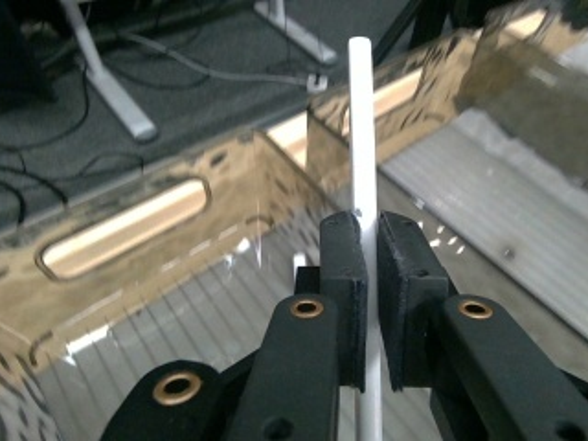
Query: Does the surface at column 509, row 151 lie farther from the camera than the surface at column 90, row 48? (Y/N)
Result: N
Query: How far is the surface at column 197, row 56 from where the picture was taken?
Result: about 151.5 cm
Query: Which one's further back, the surface at column 37, row 271 or the surface at column 482, row 232?
Result: the surface at column 482, row 232
Query: If I'm looking through this camera, how far away is the surface at column 535, row 74?
Result: about 26.6 cm
Query: Tell me the distance from the viewpoint to the surface at column 412, row 96.
Result: about 29.6 cm
Query: Estimate, in the real 3D scene, the distance from the surface at column 509, row 151 to the surface at column 482, row 232.
Result: about 8.8 cm
